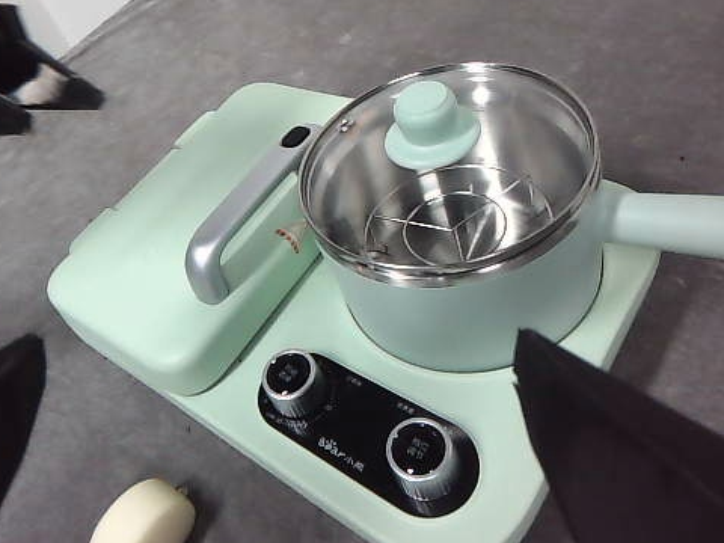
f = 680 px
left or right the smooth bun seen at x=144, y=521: Left.
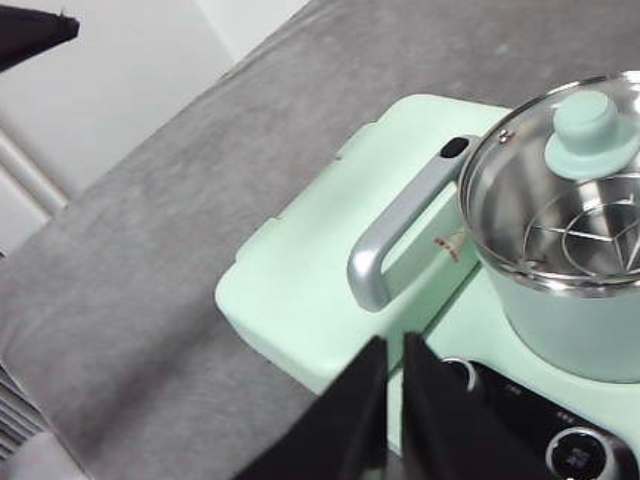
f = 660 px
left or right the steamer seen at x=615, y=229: Right.
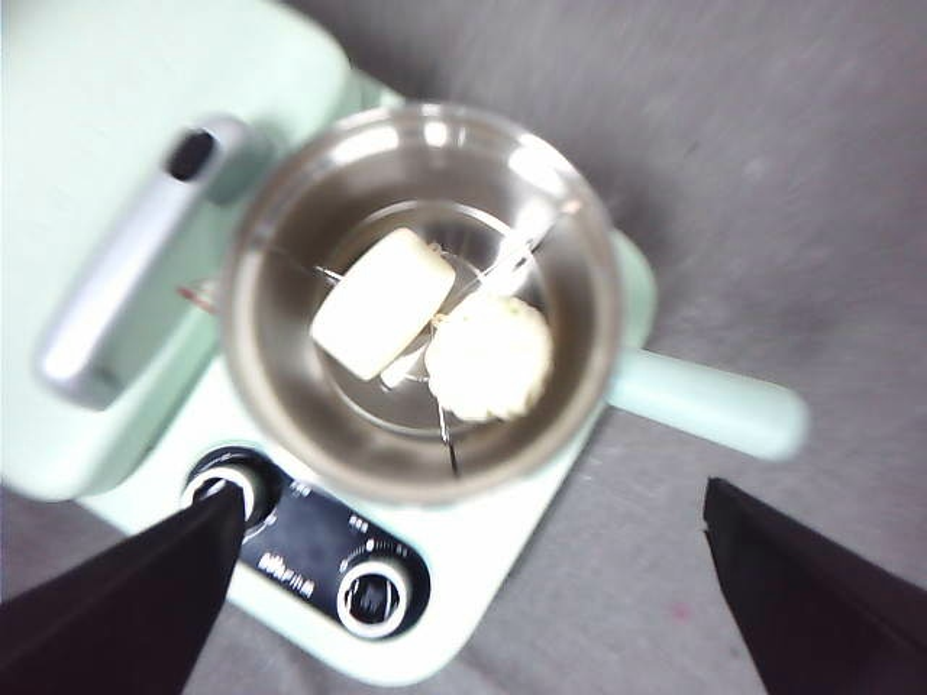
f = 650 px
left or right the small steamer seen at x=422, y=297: Left.
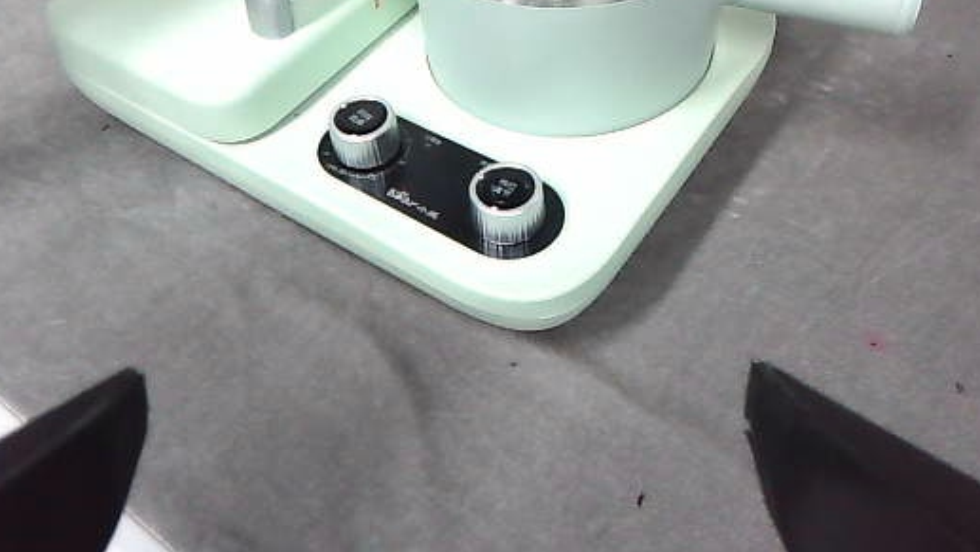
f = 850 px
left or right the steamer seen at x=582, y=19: Right.
